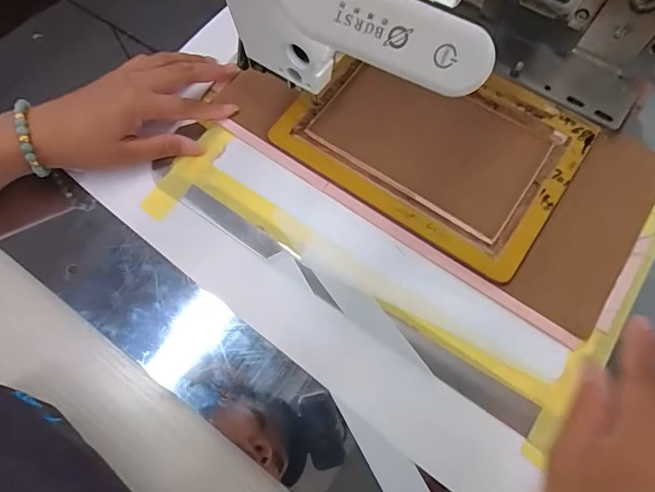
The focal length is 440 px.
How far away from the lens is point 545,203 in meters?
0.358

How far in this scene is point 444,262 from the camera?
13.48 inches

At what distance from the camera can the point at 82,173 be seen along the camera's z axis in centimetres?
35.0

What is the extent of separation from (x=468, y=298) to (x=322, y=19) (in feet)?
0.739

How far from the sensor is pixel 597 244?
1.155 feet

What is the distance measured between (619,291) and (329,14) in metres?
0.295

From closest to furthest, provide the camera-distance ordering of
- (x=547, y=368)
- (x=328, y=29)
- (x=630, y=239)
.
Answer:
(x=328, y=29) < (x=547, y=368) < (x=630, y=239)

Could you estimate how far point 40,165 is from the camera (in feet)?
1.096

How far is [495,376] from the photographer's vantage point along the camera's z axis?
31.9 centimetres

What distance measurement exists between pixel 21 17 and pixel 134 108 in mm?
342

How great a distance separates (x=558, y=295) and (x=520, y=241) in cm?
4.8

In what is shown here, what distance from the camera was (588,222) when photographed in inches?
14.07

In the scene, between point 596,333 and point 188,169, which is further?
point 188,169

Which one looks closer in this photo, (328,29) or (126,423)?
(328,29)

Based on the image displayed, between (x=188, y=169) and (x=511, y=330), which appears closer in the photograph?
(x=511, y=330)

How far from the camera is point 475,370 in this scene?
32.1cm

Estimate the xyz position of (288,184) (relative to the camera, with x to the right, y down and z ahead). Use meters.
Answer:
(-0.033, -0.051, 0.362)

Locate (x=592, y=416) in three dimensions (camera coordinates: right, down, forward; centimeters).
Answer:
(14.1, 9.2, 24.0)

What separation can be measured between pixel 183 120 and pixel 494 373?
0.318m

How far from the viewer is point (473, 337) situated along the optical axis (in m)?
0.324

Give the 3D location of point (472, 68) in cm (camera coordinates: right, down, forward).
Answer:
(6.2, -7.6, 19.2)

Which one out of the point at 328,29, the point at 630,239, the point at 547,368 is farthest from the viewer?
the point at 630,239

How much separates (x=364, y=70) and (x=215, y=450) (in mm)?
336
